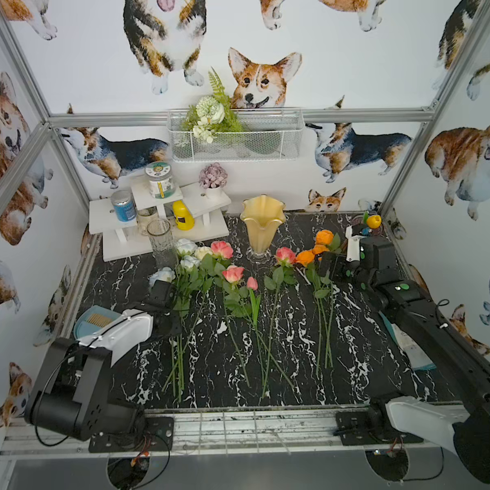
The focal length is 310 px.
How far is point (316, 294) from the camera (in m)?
0.995
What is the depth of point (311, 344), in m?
0.898
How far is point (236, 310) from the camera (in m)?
0.949
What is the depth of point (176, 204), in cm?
110.3
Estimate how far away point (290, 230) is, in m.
1.201
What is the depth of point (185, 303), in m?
0.976
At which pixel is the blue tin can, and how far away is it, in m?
(124, 203), 0.947 m
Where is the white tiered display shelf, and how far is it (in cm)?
(189, 213), 105.5 cm
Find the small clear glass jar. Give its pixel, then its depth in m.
(145, 215), 1.115 m
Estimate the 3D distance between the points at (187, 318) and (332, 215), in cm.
71.7
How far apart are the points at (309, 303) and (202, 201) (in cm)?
50.4
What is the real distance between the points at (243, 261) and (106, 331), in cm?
63.7
